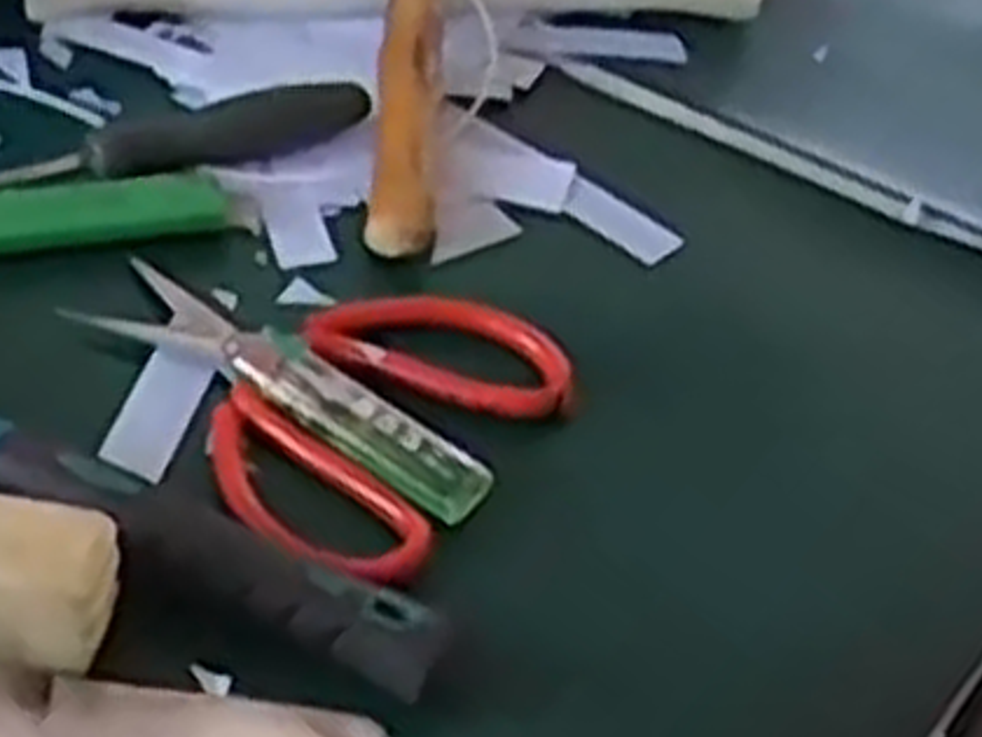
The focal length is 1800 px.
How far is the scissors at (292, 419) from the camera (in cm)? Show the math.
Opposite edges: (64, 312), (574, 377)
Physical span across the view ≈ 16.1 cm
Span in pixels = √((574 − 64)² + (377 − 312)²) = 514 px
Distance from the camera = focal length × physical span / span in pixels = 1800 × 16.1 / 514 = 56.4 cm
